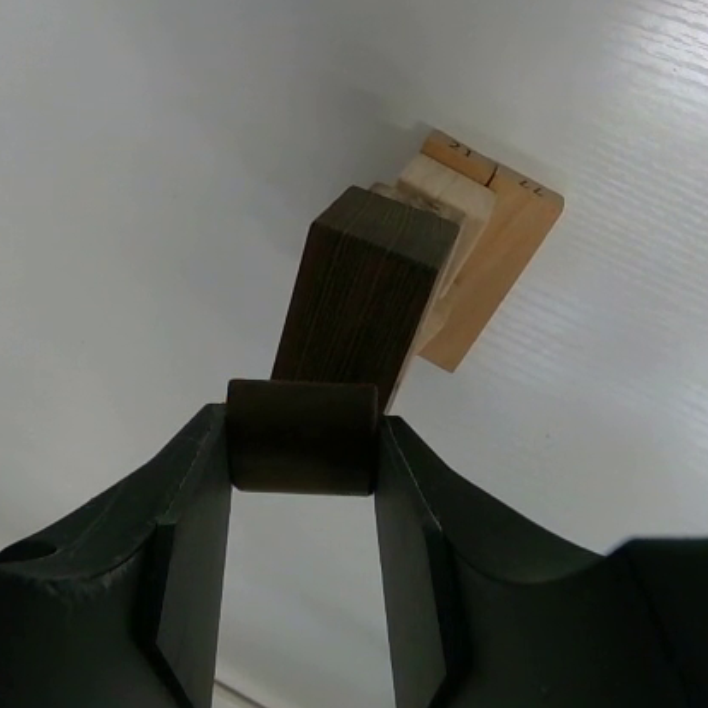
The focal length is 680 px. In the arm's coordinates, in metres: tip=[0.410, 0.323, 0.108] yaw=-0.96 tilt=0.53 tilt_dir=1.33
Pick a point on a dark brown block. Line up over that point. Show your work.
Dark brown block: pixel (377, 250)
Where the gripper would land: (299, 420)
Gap right in the image ≈ 0.011 m
Gap up in the image ≈ 0.035 m
Image right, in the arm's axes = (cos(yaw), sin(yaw)) = (cos(-0.96), sin(-0.96)) = (0.574, -0.819)
Image up, in the arm's axes = (-sin(yaw), cos(yaw)) = (0.819, 0.574)
Move = gap right × image right + gap up × image up = 0.011 × (0.574, -0.819) + 0.035 × (0.819, 0.574) = (0.035, 0.011) m
Target = tip + move = (0.410, 0.323) + (0.035, 0.011) = (0.445, 0.334) m
Distance to move = √(0.035² + 0.011²) = 0.037 m
Lined up to begin with (within 0.02 m)? 0.037 ≥ 0.02, so no
